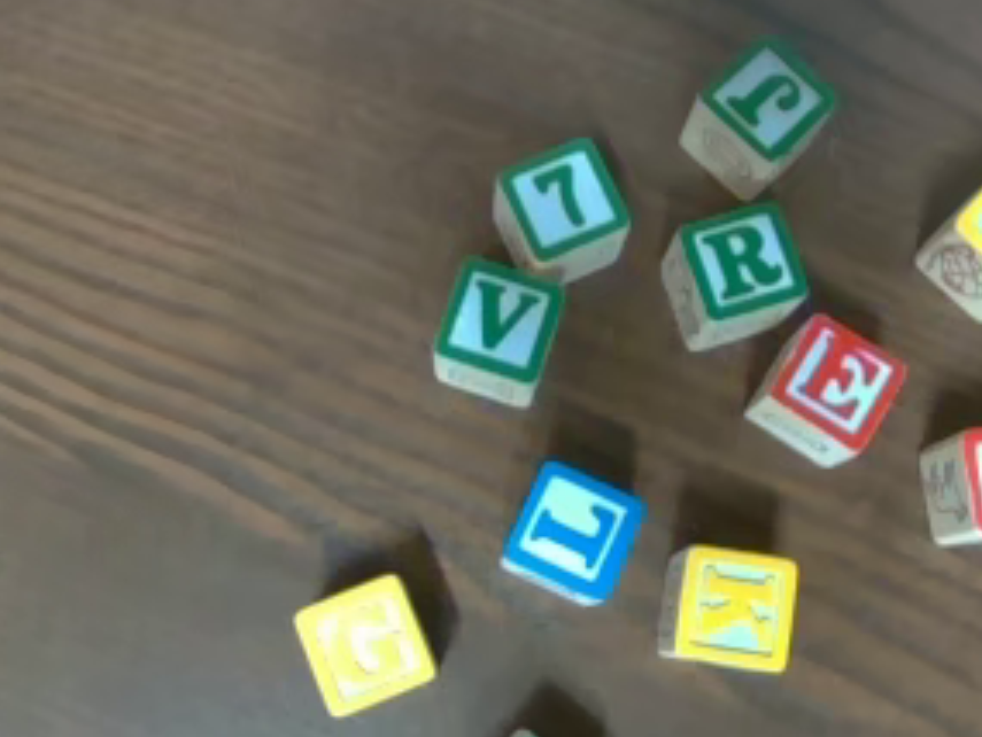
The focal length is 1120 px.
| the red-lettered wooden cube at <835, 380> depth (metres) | 0.31 |
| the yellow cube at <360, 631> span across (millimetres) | 31 |
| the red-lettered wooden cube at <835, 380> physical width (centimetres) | 3 |
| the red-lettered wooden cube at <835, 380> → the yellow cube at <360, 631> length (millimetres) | 147 |
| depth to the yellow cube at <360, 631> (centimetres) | 30 |
